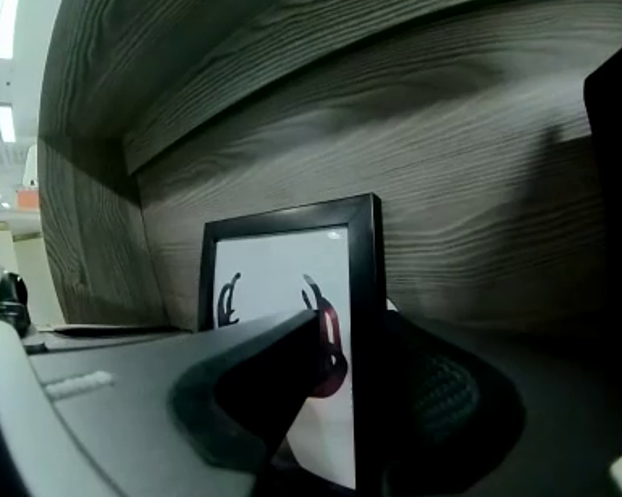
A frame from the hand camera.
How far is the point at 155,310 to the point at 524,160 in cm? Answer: 42.3 cm
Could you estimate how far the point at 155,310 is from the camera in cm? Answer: 32.9 cm
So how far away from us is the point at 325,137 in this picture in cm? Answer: 13.8 cm
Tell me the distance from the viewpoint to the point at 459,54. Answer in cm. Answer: 8.2 cm
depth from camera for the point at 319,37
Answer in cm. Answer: 10.8 cm
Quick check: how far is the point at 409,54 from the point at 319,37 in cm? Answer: 5.4 cm
